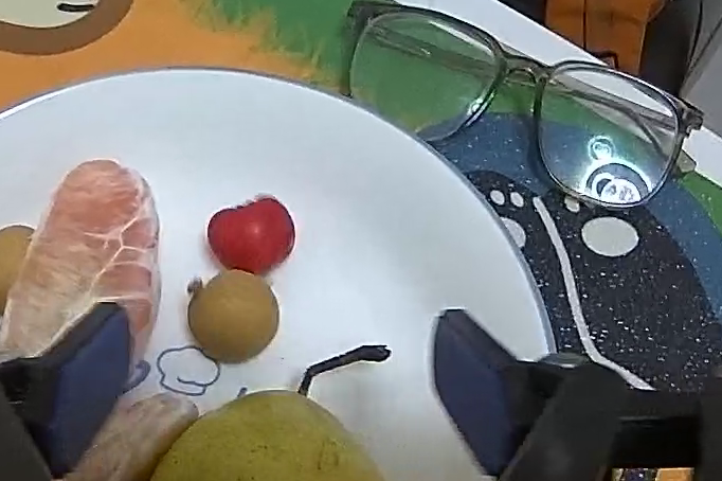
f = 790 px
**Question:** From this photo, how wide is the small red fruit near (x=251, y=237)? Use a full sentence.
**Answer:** A grasp on the small red fruit near (x=251, y=237) requires a jaw opening of about 25 millimetres.

